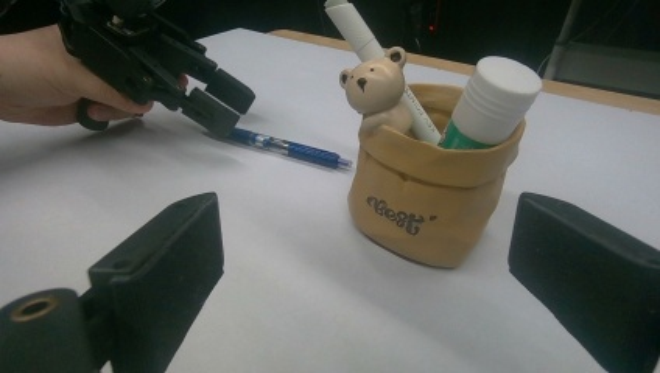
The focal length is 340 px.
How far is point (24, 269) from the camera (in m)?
0.195
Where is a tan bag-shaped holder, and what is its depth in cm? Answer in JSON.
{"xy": [425, 191], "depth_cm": 15.6}
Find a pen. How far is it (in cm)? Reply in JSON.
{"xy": [296, 151], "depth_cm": 27.3}
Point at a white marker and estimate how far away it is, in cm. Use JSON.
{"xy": [344, 16], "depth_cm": 16.5}
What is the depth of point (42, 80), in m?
0.245
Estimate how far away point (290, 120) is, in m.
0.334
